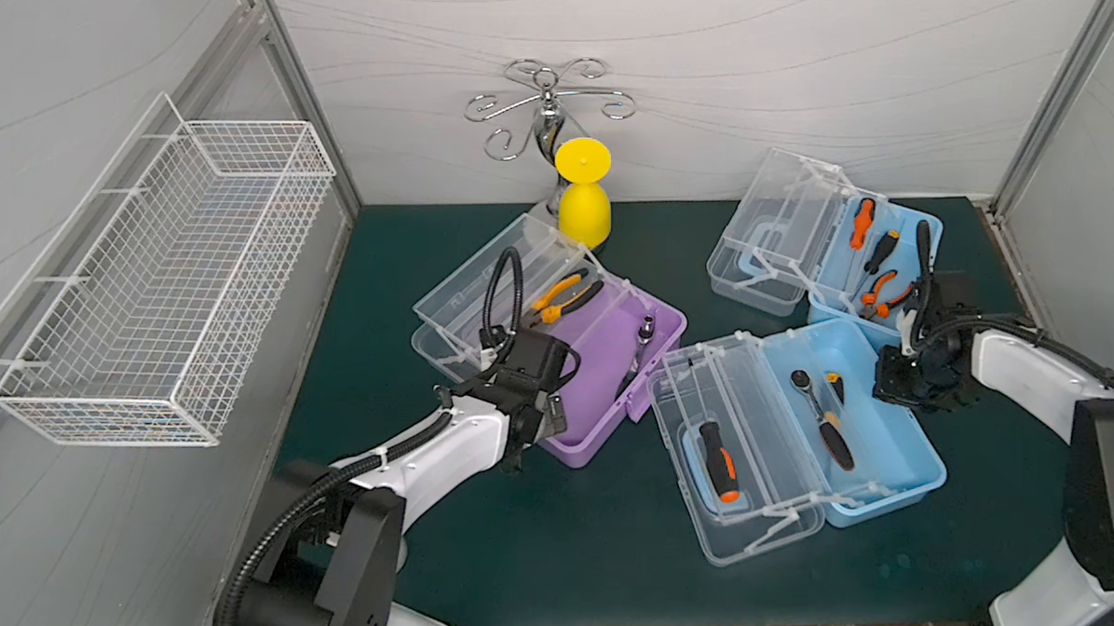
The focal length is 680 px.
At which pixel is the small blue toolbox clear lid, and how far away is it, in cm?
(776, 251), 103.8 cm
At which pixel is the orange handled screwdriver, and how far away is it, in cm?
(867, 212), 110.6 cm
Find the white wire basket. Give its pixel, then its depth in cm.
(173, 266), 73.2 cm
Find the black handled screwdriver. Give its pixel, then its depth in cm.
(885, 247), 116.0 cm
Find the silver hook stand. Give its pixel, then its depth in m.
(540, 115), 0.965 m
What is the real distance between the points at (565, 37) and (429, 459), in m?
0.67
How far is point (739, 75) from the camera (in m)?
1.03
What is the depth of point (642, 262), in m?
1.08
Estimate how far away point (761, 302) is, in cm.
106.9
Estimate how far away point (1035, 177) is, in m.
1.20
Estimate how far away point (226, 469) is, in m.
0.88
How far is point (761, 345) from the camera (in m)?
0.95
